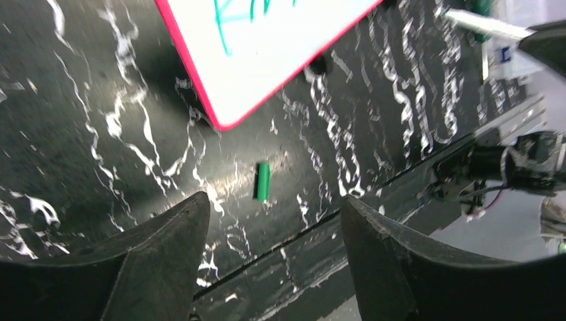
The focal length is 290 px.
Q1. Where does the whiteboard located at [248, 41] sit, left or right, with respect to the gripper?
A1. I'm going with left.

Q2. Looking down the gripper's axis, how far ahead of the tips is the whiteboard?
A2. Something like 13.2 centimeters.

